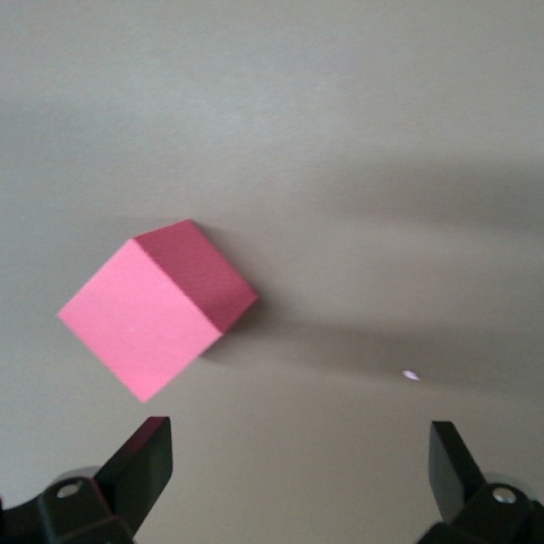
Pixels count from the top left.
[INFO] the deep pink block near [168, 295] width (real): 7.9 centimetres.
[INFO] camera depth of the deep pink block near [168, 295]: 19.8 centimetres.
